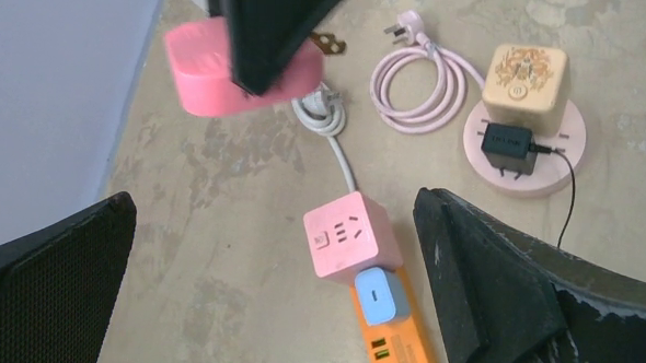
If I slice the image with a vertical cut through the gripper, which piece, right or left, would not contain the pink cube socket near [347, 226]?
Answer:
Left
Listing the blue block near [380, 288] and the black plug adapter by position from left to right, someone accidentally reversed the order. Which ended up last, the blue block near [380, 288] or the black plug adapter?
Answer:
The blue block
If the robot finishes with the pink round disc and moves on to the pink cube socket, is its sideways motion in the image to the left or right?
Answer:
Left
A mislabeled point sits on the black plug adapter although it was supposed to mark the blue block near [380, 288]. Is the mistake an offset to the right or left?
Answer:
Right
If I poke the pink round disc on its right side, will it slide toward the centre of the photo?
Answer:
Yes
